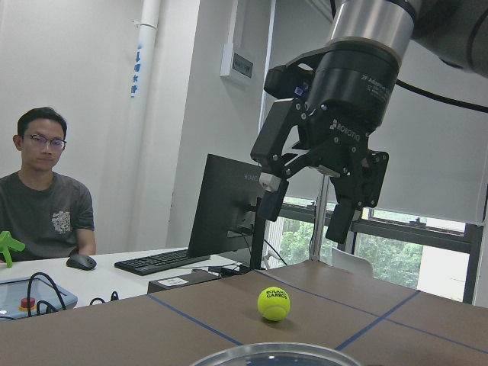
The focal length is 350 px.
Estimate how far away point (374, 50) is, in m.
0.307
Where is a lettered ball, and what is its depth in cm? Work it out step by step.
Pixel: (273, 300)
Endpoints: (274, 287), (274, 320)
Apparent size = 320 - 287 = 33 px
True size ≈ 6.6 cm
Distance = focal length · true size / apparent size = 350 · 6.6 / 33 = 70.0 cm
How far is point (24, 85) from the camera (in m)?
2.258
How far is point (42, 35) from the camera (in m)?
2.300
